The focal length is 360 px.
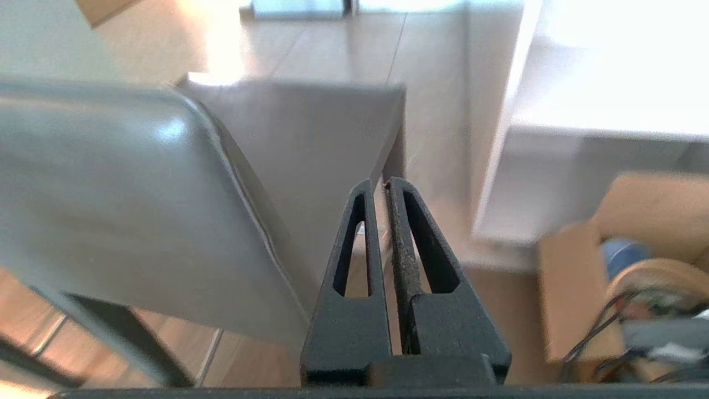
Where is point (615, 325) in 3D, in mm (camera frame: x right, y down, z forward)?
(430, 203, 587)

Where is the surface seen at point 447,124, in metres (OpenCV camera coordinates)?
(0.344, -0.297, 1.349)

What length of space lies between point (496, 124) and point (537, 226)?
0.357m

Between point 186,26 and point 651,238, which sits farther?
point 186,26

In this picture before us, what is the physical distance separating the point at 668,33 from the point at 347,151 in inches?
30.19

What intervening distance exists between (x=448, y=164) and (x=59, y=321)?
1.213m

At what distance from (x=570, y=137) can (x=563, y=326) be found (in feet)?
1.829

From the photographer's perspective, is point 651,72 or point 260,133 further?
point 651,72

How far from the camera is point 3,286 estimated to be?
101.7 cm

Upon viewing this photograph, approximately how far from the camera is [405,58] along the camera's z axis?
5.660 feet

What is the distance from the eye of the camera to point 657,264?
26.96 inches

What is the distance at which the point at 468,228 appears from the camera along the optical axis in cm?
101.9

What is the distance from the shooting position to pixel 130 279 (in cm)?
29.7

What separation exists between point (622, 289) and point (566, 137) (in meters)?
0.464

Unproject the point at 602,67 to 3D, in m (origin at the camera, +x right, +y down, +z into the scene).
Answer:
(0.488, -0.271, 0.701)

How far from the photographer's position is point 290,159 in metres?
0.431

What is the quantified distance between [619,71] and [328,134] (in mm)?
616

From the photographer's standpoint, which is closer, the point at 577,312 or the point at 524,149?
the point at 577,312

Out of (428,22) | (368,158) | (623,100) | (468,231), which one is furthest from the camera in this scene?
(428,22)

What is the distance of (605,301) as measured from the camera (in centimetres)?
62.1

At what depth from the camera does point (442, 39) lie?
1.819 metres

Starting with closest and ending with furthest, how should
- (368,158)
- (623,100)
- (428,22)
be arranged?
(368,158)
(623,100)
(428,22)

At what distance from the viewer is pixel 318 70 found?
1733 millimetres
